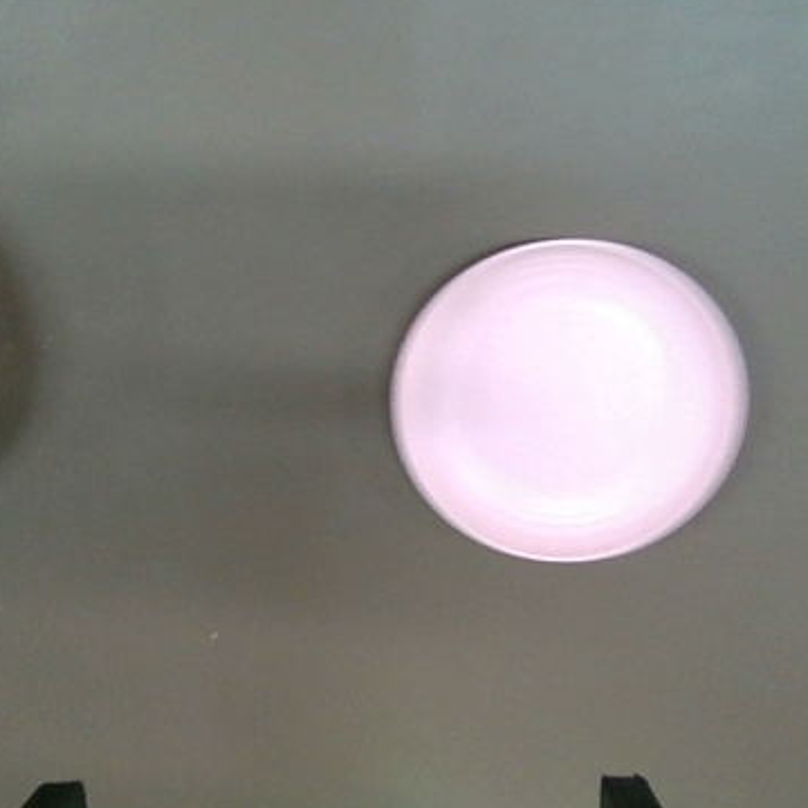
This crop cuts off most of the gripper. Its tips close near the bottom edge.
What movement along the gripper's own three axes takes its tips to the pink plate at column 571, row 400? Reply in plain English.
For the tool tip to get to the pink plate at column 571, row 400, move it 11.3 cm right, 6.4 cm up and 35.6 cm forward.
